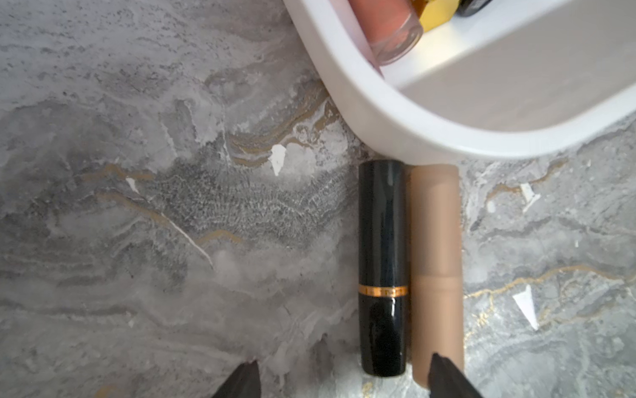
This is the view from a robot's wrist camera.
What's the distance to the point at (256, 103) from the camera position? 0.131 metres.
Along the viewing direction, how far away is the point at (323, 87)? 0.131 metres.
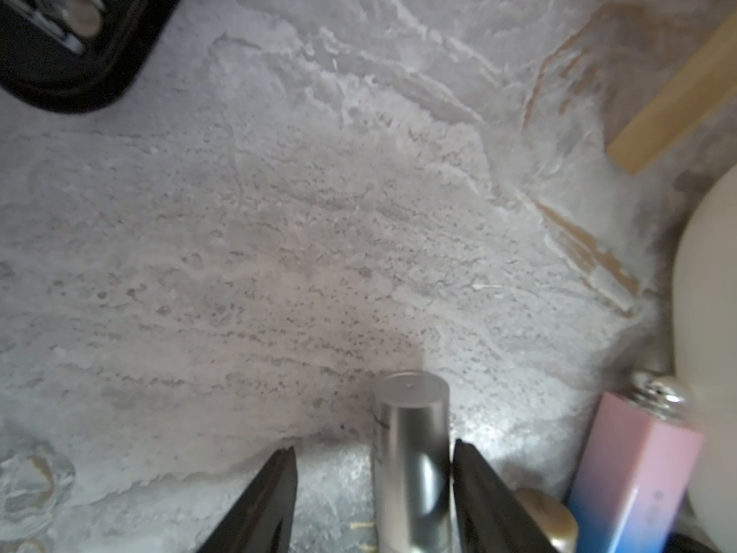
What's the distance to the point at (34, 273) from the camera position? 0.089 metres.
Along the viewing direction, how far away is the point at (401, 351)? 0.100 metres.
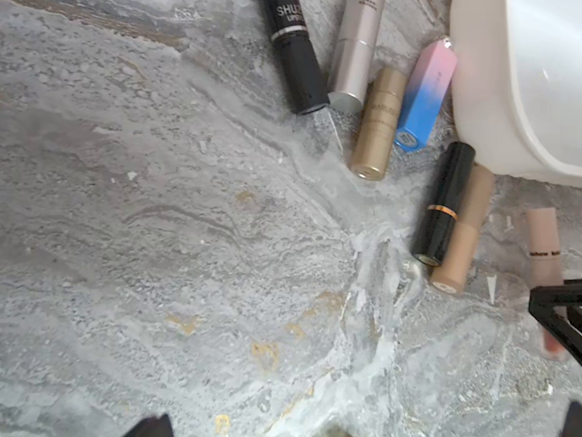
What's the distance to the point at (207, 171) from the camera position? 0.216 metres.
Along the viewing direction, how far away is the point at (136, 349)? 0.199 metres.
